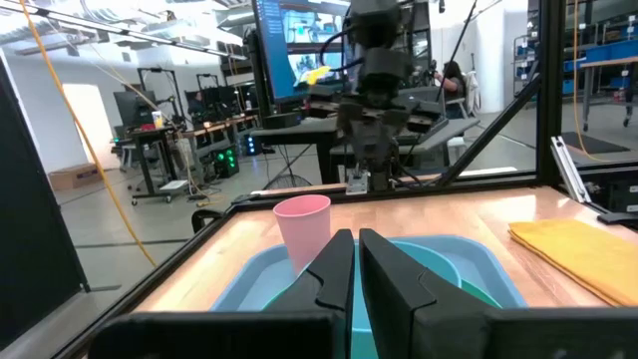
- For this image, determine the depth of pixel (54, 250). I need it in feet. Tell me briefly.
- Looking through the camera, pixel (54, 250) is about 7.5 feet away.
- Tell me: pixel (412, 270) or pixel (198, 149), which is nearer the camera? Tell me briefly.
- In the depth comparison of pixel (412, 270) and pixel (198, 149), the closer one is pixel (412, 270).
- Report the depth value at pixel (214, 73). I need it in feet. Tell me briefly.
- From where the picture was taken, pixel (214, 73) is about 18.4 feet away.
- How far is it from pixel (81, 16) over to pixel (198, 149)? I need it in feet. Tell me briefly.
- In the real scene, pixel (81, 16) and pixel (198, 149) are separated by 6.7 feet, point to point.
